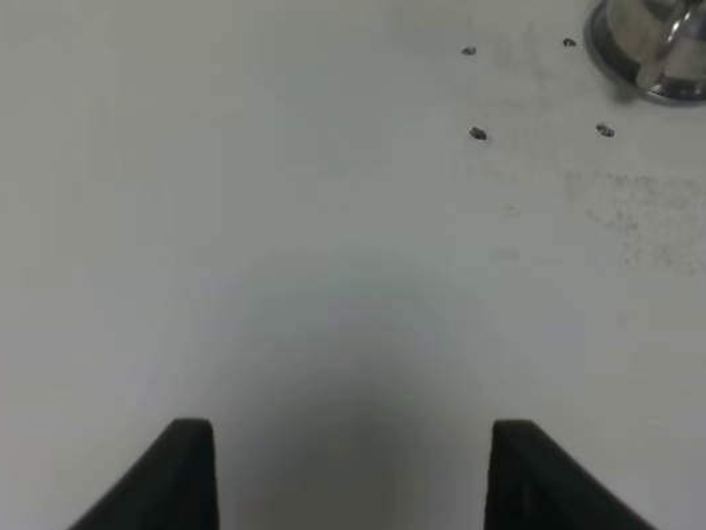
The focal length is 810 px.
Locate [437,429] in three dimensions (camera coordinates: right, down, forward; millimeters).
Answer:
(36, 70, 348)

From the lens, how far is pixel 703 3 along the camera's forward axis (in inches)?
15.55

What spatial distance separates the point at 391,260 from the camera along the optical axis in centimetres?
39.0

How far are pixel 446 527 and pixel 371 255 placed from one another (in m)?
0.129

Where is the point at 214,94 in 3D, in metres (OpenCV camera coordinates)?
(-0.075, -0.093, 0.437)

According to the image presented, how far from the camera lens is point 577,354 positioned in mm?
373

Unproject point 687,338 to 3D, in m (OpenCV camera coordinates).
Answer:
(0.155, 0.034, 0.381)

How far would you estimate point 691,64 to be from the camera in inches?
16.88

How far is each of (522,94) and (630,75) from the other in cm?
5.7

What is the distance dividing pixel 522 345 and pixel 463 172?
100 millimetres

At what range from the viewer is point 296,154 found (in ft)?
1.377

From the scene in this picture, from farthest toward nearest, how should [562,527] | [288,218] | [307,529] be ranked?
[288,218]
[307,529]
[562,527]

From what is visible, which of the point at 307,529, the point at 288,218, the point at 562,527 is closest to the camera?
the point at 562,527

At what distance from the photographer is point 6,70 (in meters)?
0.433

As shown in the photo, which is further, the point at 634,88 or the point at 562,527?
the point at 634,88

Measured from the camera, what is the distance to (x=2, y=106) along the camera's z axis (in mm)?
420

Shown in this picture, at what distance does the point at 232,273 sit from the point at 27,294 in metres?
0.092

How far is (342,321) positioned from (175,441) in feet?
0.860

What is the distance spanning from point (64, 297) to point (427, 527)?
0.188 meters

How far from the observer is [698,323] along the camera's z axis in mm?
386

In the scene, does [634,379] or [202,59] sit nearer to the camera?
[634,379]

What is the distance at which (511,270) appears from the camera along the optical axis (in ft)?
1.290
